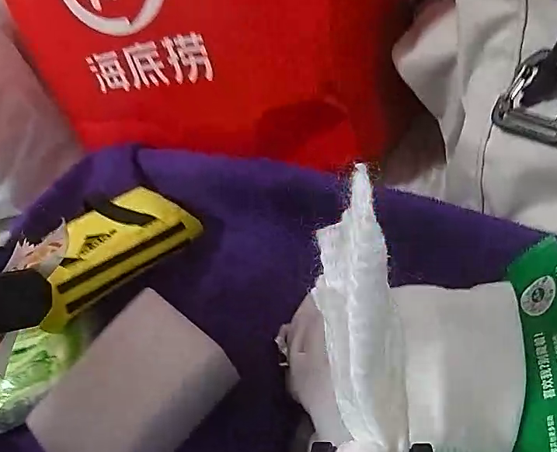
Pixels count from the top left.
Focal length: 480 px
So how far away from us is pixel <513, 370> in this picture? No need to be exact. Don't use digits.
Fourteen centimetres.

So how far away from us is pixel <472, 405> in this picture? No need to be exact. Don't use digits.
Thirteen centimetres.

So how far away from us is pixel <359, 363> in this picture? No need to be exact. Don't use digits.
Eleven centimetres.

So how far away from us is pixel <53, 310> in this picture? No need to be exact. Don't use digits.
Twenty centimetres.

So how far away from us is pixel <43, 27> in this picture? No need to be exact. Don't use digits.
Twenty-seven centimetres.

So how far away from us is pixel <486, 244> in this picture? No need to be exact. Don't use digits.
Eighteen centimetres.

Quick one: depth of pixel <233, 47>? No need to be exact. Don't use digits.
Twenty-two centimetres.

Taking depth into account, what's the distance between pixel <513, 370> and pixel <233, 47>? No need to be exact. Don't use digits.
Nineteen centimetres.

